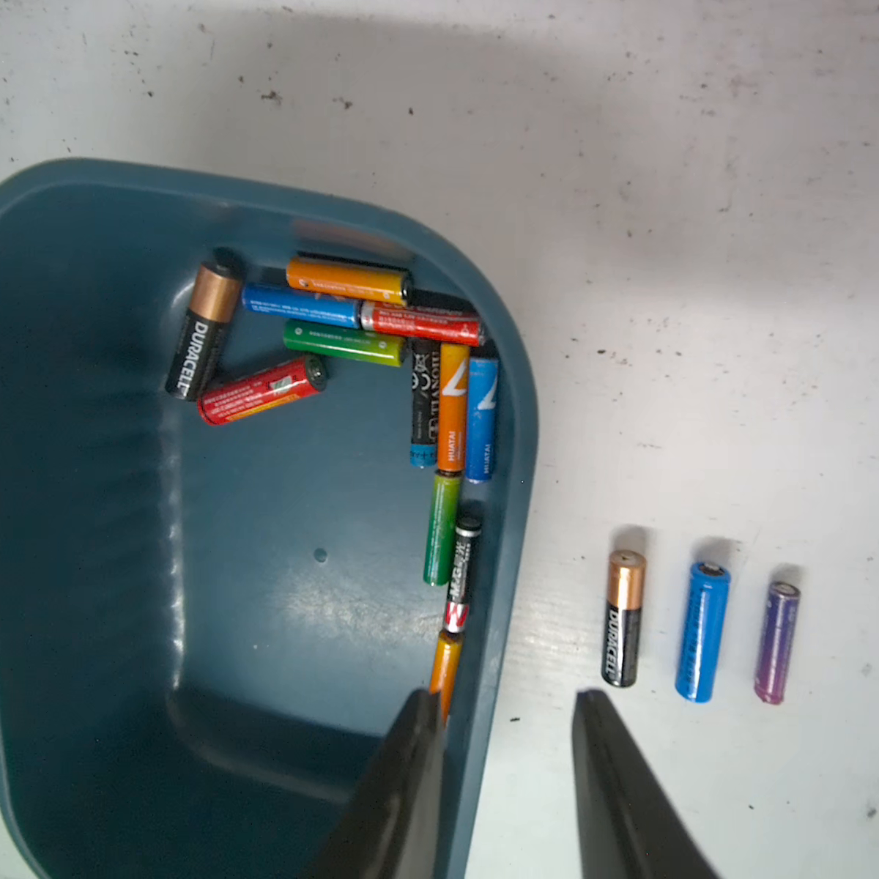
**Say whether the black-and-copper battery at column 624, row 616 is left of the gripper. (Y/N)**
N

**From the tips of the fingers, how far forward along the approach axis is the black-and-copper battery at column 624, row 616? A rough figure will do. Tell me briefly.**
I'd say 73 mm.

